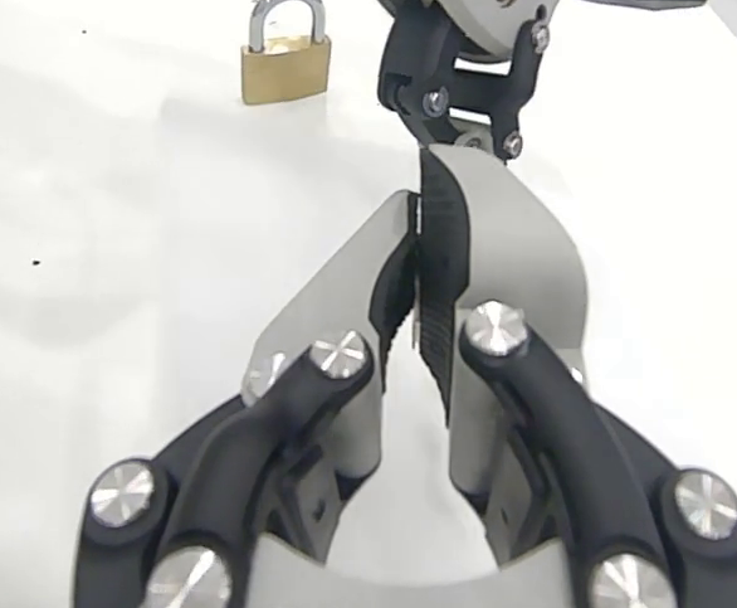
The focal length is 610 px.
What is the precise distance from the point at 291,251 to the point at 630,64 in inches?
10.38

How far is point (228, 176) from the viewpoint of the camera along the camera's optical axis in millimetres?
273

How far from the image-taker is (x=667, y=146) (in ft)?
1.08

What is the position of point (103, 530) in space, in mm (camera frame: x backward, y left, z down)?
(-72, 30, 25)

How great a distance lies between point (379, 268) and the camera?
0.10m

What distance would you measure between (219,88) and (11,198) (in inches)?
4.42

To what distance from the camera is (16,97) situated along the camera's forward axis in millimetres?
278

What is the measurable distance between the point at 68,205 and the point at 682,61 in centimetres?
38.3

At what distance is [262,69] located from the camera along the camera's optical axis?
0.921ft

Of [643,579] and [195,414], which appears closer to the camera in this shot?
[643,579]

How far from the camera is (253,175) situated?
0.28 m

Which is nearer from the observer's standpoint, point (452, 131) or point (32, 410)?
point (452, 131)

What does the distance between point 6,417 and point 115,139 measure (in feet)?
0.43

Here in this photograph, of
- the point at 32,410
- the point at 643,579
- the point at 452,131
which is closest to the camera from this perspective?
the point at 643,579

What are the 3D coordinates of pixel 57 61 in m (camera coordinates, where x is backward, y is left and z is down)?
(-0.295, 0.164, -0.126)

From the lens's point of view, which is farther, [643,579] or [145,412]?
[145,412]

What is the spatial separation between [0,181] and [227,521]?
24.7 centimetres

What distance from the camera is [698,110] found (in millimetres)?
351

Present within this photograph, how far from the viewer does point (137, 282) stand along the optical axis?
0.787ft

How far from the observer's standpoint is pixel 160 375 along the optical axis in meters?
0.22

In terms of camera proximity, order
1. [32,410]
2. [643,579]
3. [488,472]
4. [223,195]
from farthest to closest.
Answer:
[223,195], [32,410], [488,472], [643,579]

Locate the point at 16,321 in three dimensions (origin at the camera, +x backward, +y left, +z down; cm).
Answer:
(-22.5, 13.0, 0.6)

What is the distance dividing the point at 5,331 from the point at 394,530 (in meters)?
0.15
